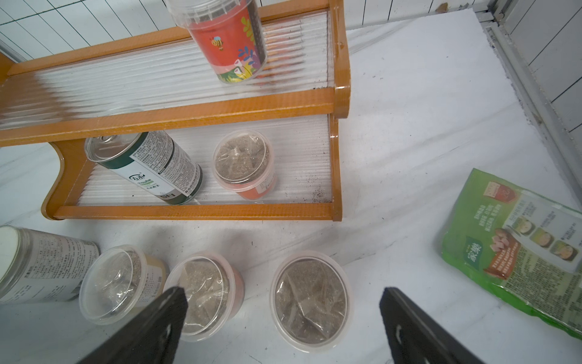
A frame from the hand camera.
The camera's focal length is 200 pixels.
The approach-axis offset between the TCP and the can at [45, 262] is 12.2 centimeters.
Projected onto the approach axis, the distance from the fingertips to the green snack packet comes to 10.3 centimeters.
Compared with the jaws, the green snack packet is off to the right.
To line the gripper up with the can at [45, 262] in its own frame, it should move 30.3 centimeters left and 11.1 centimeters down.
